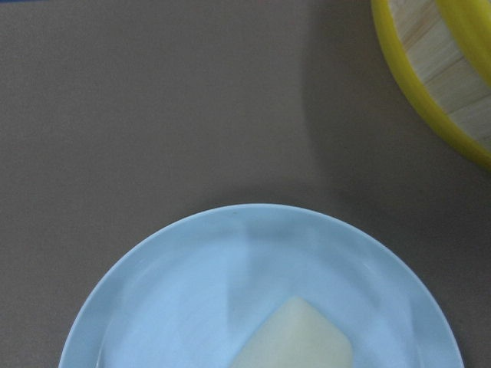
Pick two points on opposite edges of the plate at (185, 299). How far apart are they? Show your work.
Actual size: about 14.5 cm
Opposite edges: (97, 285), (423, 285)
Size in pixels = 423 - 97 = 326 px
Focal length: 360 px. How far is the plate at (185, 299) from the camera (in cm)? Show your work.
Distance from the camera = focal length * actual size / size in pixels = 360 * 14.5 / 326 = 16.0 cm
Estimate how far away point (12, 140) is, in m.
0.183
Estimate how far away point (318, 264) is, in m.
0.172
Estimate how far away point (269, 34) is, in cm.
18.8
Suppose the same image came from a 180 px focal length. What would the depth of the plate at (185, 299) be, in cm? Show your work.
Distance from the camera = focal length * actual size / size in pixels = 180 * 14.5 / 326 = 8.0 cm
